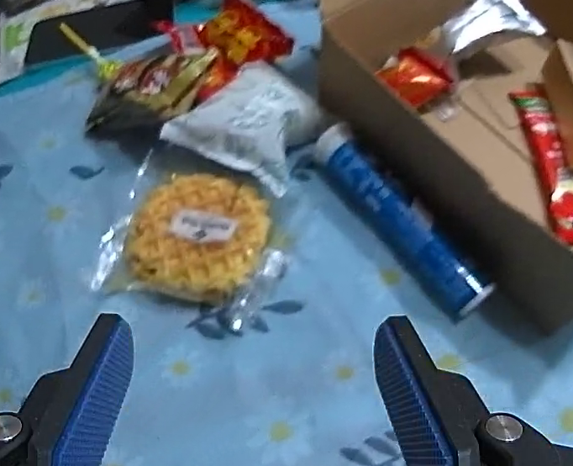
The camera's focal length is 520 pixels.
camera to the long red packet @ (572, 169) distance pls
Give it in meters. Round it. Format: JSON

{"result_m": 0.33}

Please determine how far apart the blue tube @ (400, 232) and the spot at pixel (420, 350) are. Give it in meters. Round it. Format: JSON

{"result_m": 0.21}

Now determine: the silver pouch @ (488, 18) or the open cardboard box @ (400, 110), which is farther from the camera? Format: JSON

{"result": "silver pouch"}

Is the dark packet @ (152, 89) farther from the camera than the blue flowered tablecloth @ (349, 421)? Format: JSON

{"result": true}

